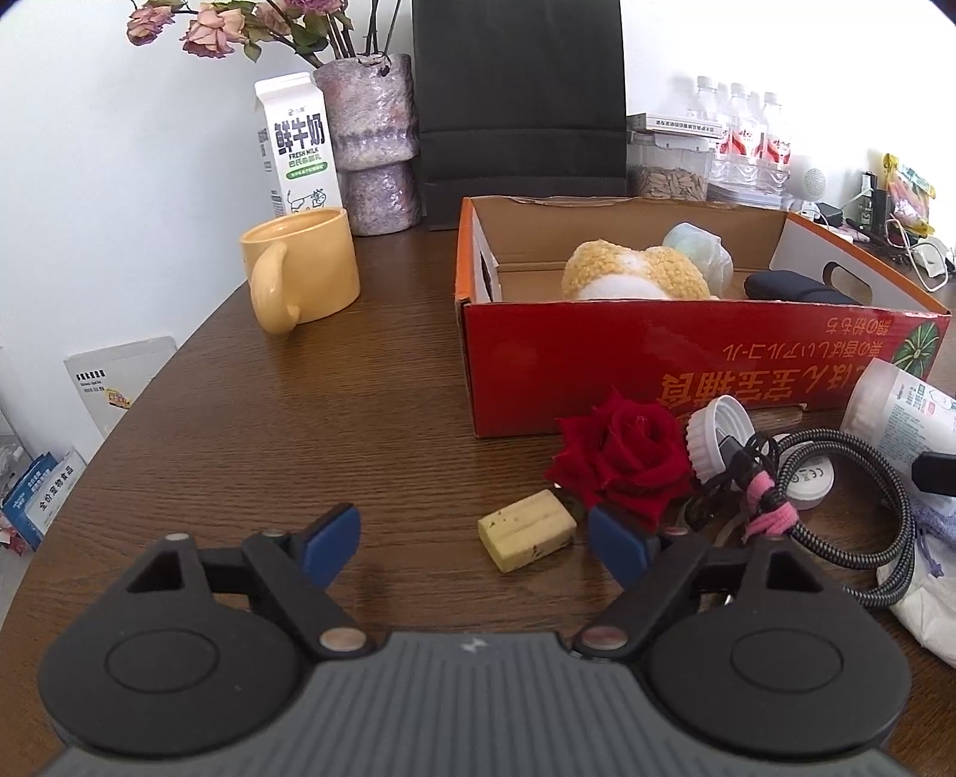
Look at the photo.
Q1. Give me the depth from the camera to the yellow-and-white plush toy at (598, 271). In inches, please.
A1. 9.6

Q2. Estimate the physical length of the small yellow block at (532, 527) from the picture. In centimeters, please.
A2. 3.3

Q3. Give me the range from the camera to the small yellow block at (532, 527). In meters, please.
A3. 0.155

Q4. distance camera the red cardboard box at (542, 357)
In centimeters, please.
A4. 18.2

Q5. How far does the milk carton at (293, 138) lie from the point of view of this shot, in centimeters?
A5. 40.7

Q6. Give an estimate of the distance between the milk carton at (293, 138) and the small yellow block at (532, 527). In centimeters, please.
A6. 47.6

